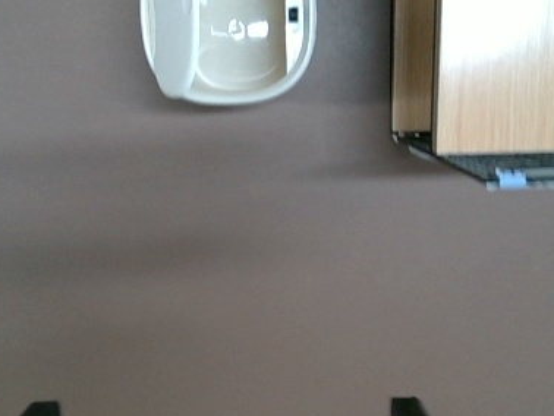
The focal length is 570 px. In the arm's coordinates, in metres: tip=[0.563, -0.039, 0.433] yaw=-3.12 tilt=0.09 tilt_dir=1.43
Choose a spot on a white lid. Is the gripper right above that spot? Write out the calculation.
White lid: pixel (167, 5)
Spot straight below the gripper: (265, 159)
Gap right in the picture ≈ -0.066 m
Gap up in the picture ≈ 0.138 m
Picture right, in the arm's axes = (cos(yaw), sin(yaw)) = (cos(-3.12), sin(-3.12)) = (-1.000, -0.022)
Picture up, in the arm's axes = (-sin(yaw), cos(yaw)) = (0.022, -1.000)
Move = gap right * picture right + gap up * picture up = -0.066 * (-1.000, -0.022) + 0.138 * (0.022, -1.000) = (0.069, -0.137) m
Goal = tip + move = (0.563, -0.039) + (0.069, -0.137) = (0.632, -0.176) m
Distance to move = sqrt(0.069^2 + (-0.137)^2) = 0.153 m
Lined up (within 0.02 m)? 0.153 >= 0.02, so no
